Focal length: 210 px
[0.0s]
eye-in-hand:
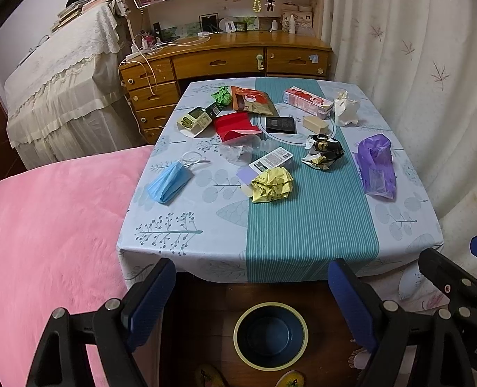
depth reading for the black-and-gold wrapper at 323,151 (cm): 37.6
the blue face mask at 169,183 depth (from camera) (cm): 38.3
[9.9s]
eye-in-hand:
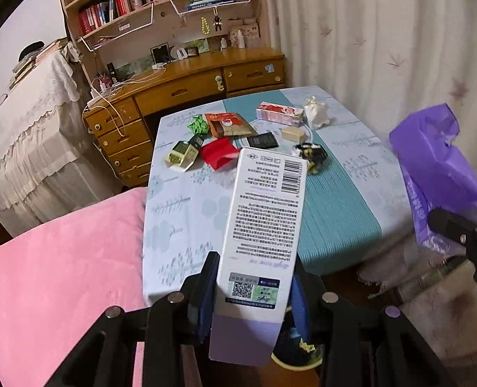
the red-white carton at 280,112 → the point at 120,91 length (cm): 95.3
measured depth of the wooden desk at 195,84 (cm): 99.2
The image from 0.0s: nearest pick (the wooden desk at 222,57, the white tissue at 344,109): white tissue
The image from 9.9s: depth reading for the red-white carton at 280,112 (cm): 57.1
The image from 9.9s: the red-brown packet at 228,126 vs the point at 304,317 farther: red-brown packet at 228,126
